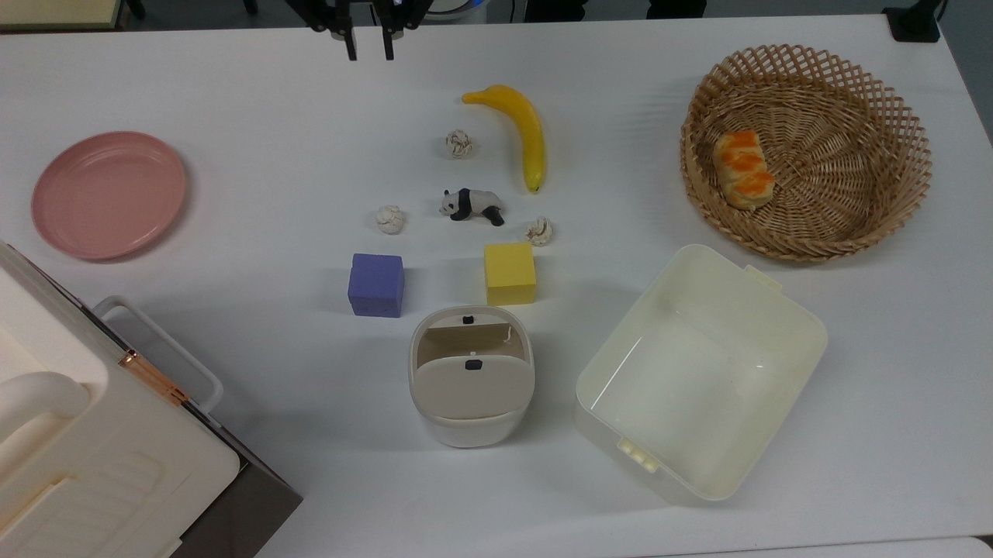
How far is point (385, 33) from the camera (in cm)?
62.9
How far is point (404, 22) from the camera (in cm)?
61.4
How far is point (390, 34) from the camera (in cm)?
62.7
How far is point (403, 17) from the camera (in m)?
0.616
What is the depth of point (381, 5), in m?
0.587
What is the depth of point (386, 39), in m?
0.634
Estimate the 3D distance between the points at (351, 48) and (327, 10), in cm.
4.0
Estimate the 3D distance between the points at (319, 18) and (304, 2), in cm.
2.1
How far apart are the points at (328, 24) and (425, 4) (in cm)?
9.2
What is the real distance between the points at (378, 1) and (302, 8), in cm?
6.6
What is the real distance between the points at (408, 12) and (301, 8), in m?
0.091
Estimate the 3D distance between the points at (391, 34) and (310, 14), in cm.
7.2
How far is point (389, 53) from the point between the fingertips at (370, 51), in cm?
2.4
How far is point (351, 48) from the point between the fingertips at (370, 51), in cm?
2.6
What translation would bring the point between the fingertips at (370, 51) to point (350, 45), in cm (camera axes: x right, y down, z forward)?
-1.4, 0.2, -2.4
